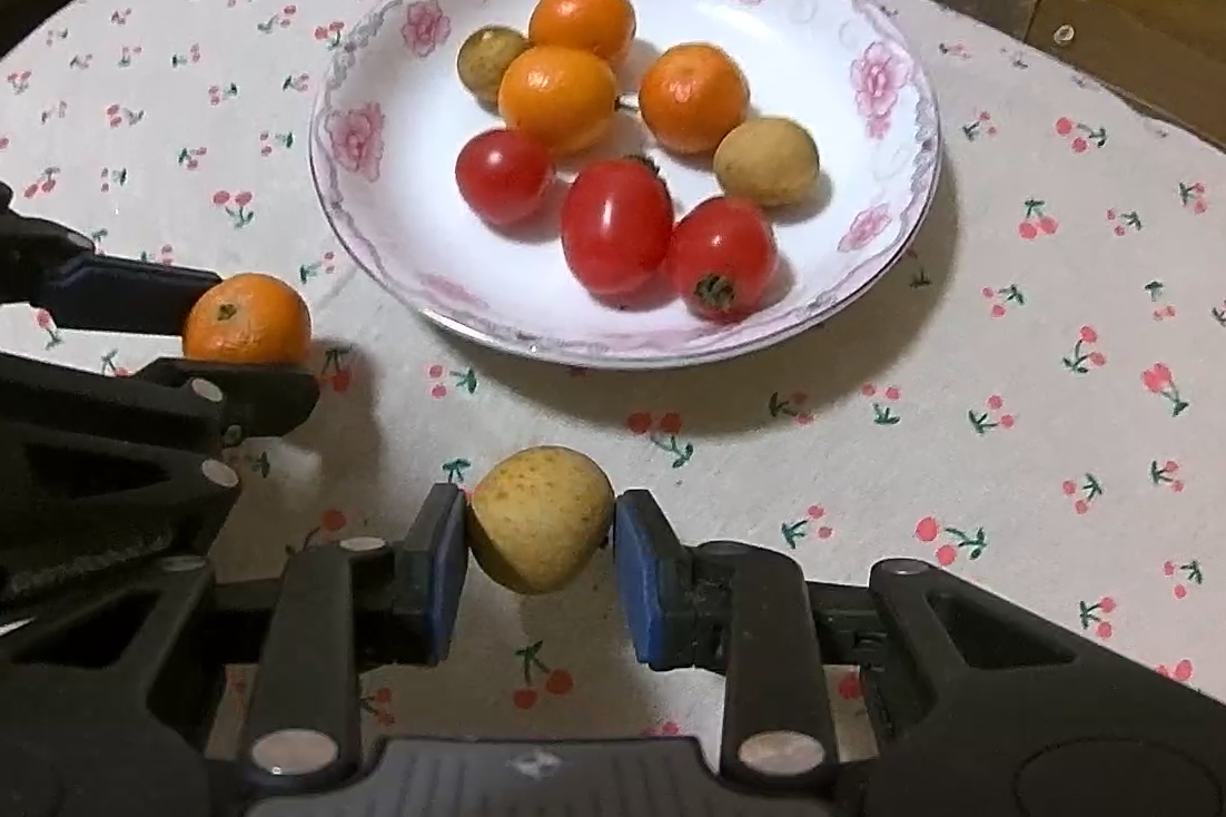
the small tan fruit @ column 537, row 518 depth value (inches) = 5.4
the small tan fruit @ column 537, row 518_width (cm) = 2.3
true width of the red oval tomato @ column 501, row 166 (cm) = 2.7
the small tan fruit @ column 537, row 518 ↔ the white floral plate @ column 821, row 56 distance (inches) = 7.7
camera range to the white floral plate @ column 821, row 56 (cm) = 25.7
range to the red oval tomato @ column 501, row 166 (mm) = 228
